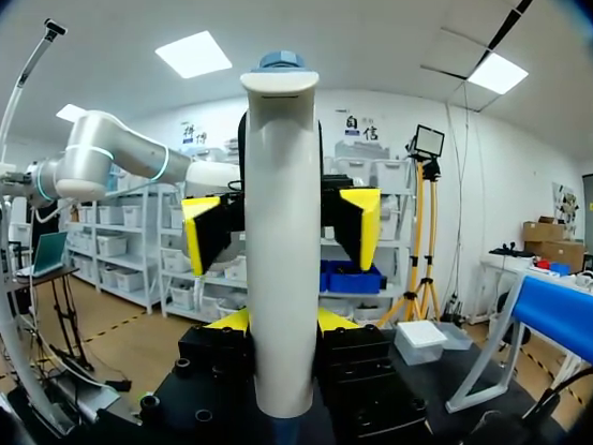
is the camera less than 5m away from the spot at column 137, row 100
Yes.

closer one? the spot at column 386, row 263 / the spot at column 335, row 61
spot at column 335, row 61

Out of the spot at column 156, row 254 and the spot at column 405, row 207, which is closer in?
spot at column 405, row 207

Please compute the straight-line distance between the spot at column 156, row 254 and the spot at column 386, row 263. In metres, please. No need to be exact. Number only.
2.7

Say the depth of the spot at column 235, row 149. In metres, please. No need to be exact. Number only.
1.9

